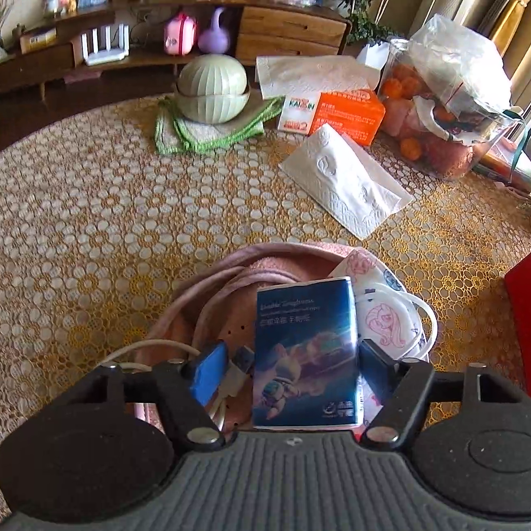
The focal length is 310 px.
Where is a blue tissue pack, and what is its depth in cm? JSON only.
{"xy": [306, 351], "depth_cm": 13.4}
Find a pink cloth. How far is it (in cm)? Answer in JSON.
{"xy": [263, 265], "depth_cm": 18.9}
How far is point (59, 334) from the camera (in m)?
0.180
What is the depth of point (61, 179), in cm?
25.4
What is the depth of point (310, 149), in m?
0.320
